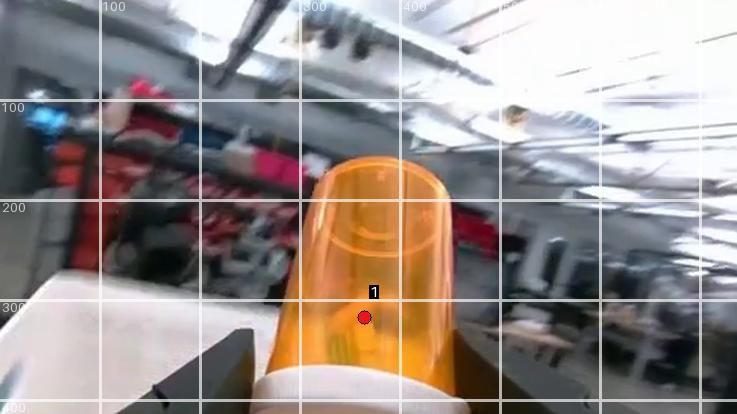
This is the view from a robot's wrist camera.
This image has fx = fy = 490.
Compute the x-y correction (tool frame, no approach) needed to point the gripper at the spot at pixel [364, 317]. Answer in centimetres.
right: 0.1 centimetres / up: 1.4 centimetres
